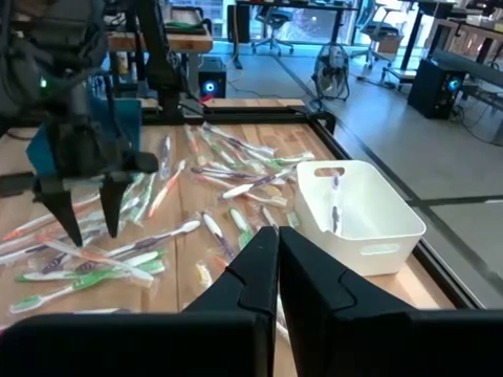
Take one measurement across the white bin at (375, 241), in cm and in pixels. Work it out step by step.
Real span ≈ 20.8 cm
Edge pixels: (297, 171), (410, 252)
Span in the image = √((410 − 297)² + (252 − 171)²) = 139 px
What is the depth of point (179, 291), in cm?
43.3
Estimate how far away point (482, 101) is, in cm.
307.4
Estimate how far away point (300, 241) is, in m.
0.094
